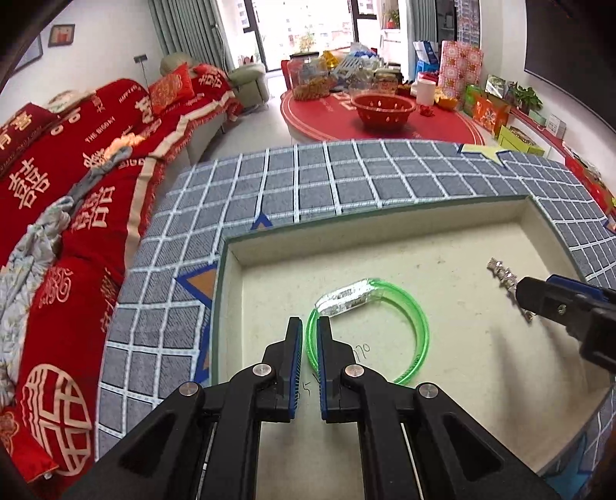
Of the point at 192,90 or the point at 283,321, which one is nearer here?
the point at 283,321

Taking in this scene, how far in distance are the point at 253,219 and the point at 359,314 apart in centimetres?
13.9

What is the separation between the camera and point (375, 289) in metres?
0.150

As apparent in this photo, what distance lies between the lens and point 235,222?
22.8cm

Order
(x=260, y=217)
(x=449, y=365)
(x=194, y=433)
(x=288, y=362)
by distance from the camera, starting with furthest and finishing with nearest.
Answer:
(x=260, y=217) > (x=449, y=365) > (x=288, y=362) > (x=194, y=433)

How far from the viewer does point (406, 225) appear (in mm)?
172

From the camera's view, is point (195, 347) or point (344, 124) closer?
point (195, 347)

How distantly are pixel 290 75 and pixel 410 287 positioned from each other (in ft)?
4.070

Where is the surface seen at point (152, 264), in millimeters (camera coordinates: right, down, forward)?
(-168, 1, 213)

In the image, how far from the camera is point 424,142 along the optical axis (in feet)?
0.932

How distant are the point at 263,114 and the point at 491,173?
2.254 metres

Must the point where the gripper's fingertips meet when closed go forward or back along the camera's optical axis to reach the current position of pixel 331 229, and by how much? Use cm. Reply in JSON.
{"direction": "forward", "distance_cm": 3.8}

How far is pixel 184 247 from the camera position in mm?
220

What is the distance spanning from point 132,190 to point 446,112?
118.8 centimetres

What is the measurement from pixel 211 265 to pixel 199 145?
4.554 feet

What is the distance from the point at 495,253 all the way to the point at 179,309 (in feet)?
0.916

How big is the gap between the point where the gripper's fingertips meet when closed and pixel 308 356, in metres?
0.023

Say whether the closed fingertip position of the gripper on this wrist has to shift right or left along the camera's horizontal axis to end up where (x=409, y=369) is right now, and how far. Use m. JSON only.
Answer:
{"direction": "right", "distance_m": 0.059}

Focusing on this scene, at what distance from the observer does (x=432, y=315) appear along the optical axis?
0.144m

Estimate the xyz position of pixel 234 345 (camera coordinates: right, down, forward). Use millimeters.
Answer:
(-50, 54, 142)

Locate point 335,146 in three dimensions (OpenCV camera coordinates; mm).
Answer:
(33, -158, 293)

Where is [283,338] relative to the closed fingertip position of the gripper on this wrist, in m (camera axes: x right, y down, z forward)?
(-0.018, 0.015, 0.021)

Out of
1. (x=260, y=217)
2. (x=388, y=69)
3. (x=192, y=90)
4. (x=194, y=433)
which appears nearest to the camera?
(x=194, y=433)

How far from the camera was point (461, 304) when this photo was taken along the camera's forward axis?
0.472 ft

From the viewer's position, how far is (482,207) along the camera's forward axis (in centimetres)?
16.5

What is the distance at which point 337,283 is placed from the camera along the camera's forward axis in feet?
0.553

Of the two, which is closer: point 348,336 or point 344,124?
point 348,336
